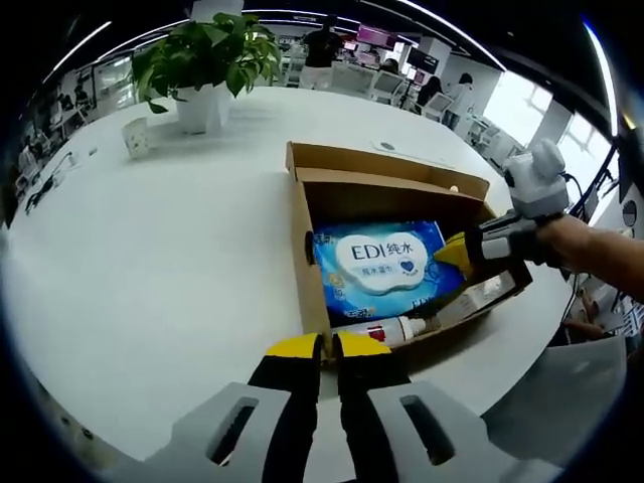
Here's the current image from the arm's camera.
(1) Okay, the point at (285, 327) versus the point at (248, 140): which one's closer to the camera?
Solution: the point at (285, 327)
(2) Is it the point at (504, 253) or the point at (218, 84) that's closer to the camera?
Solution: the point at (504, 253)
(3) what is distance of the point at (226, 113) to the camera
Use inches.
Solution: 17.0 inches
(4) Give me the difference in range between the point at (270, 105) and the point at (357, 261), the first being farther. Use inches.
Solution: 14.5 inches
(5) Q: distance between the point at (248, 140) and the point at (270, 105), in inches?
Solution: 11.4 inches
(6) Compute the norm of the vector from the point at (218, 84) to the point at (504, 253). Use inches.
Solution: 21.6 inches
